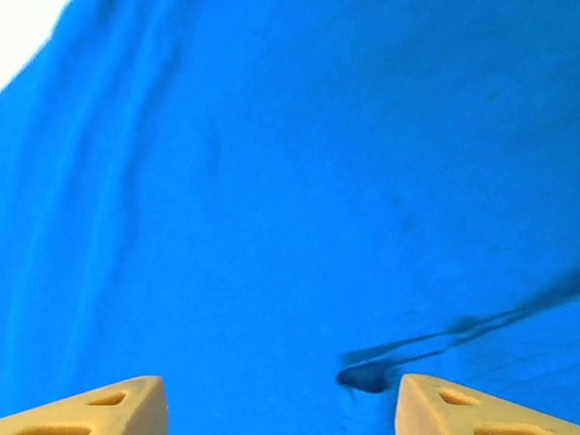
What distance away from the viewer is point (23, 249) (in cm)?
30.2

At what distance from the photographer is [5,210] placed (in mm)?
309

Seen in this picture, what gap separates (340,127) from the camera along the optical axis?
0.194 m

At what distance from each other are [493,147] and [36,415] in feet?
0.507

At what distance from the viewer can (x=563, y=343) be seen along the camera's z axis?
0.158 meters

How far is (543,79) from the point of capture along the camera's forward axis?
15.7 centimetres

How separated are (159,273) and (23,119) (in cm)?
14.3

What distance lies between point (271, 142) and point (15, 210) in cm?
19.7

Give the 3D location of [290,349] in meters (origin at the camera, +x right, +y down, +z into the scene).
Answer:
(0.000, 0.058, 0.209)

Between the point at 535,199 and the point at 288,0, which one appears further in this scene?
the point at 288,0

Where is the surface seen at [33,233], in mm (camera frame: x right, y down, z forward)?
(-162, 10, 296)

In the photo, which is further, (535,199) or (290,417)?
(290,417)

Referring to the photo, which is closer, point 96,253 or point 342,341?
point 342,341

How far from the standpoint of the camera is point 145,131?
0.800ft

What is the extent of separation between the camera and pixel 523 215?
6.42 inches

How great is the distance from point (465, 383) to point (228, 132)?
0.471ft

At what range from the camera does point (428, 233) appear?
179mm
